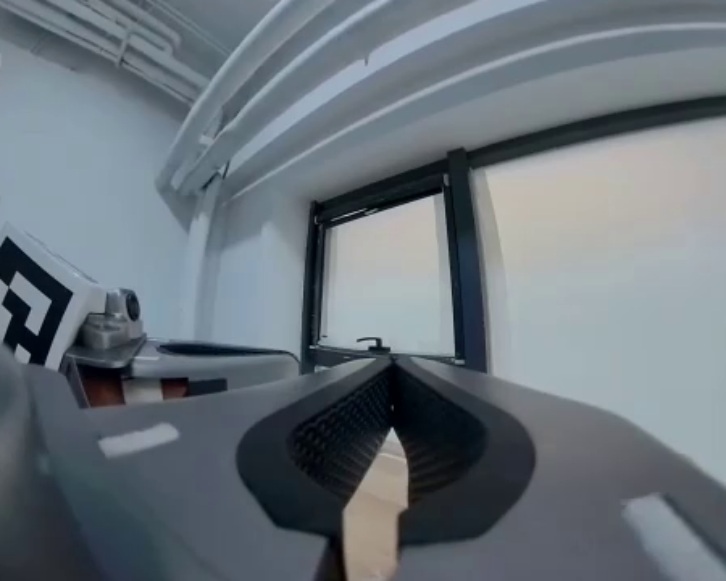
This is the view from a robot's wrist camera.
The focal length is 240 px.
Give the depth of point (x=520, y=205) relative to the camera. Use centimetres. ~76.0 cm
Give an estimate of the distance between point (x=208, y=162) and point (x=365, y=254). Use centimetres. ~109.5 cm
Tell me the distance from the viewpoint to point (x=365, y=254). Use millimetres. ~1191 mm
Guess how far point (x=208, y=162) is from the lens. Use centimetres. ~123.0 cm
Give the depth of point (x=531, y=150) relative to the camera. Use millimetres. ~704 mm
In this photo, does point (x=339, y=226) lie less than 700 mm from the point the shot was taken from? no
